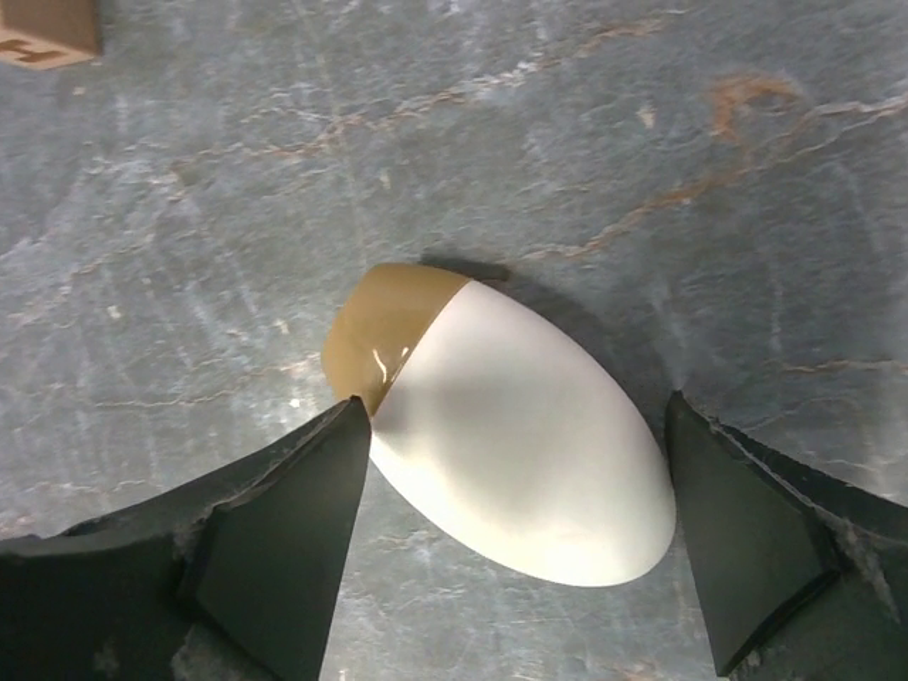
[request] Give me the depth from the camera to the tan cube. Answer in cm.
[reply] 18.0
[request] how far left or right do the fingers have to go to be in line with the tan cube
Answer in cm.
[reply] 14.2 to the left
